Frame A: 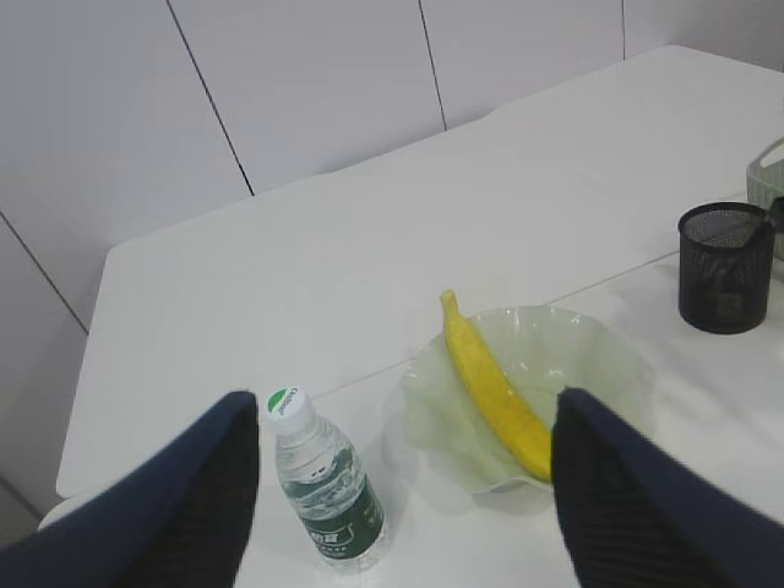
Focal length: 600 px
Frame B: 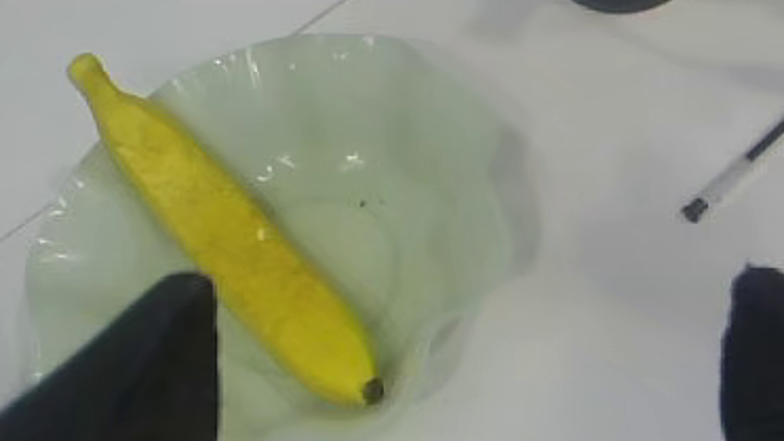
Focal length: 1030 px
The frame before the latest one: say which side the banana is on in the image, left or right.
Right.
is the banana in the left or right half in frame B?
Left.
